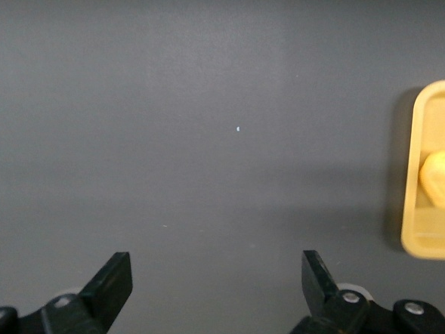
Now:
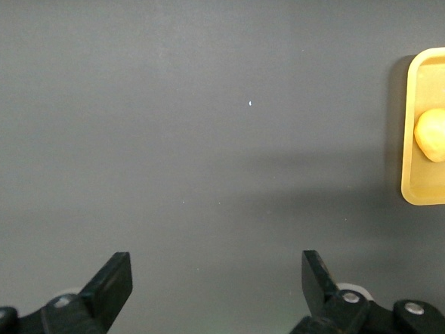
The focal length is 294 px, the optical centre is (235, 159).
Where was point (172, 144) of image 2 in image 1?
[156, 165]
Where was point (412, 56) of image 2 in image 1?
[420, 87]
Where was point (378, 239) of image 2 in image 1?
[374, 288]
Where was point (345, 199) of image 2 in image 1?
[338, 240]
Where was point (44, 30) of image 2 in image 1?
[40, 44]
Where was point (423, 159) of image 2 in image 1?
[428, 206]
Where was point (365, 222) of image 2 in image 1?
[359, 268]
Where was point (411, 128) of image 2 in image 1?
[415, 169]
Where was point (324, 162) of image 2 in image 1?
[315, 197]
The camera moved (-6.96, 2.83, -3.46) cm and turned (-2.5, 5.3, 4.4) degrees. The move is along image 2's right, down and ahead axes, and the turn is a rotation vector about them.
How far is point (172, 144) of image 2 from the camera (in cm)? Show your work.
In image 1: (156, 165)
Lens distortion: small
Corrected for the turn = (156, 165) rotated by (2.5, -5.3, -4.4) degrees = (126, 159)
Parallax in x = 126 - 172 = -46 px
Pixels from centre = 126 - 235 = -109 px
Depth = (focal length · move right - pixels from centre · move ahead) / parallax = (294 · (-6.96) - (-109) · (-3.46)) / (-46) = (-2046.24 - 377.14) / (-46) = -2423.38 / (-46) = 52.7 cm
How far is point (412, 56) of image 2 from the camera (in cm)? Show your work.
In image 1: (420, 87)
Lens distortion: small
Corrected for the turn = (420, 87) rotated by (2.5, -5.3, -4.4) degrees = (380, 65)
Parallax in x = 380 - 412 = -32 px
Pixels from centre = 380 - 235 = 145 px
Depth = (focal length · move right - pixels from centre · move ahead) / parallax = (294 · (-6.96) - 145 · (-3.46)) / (-32) = (-2046.24 - (-501.7)) / (-32) = -1544.54 / (-32) = 48.3 cm
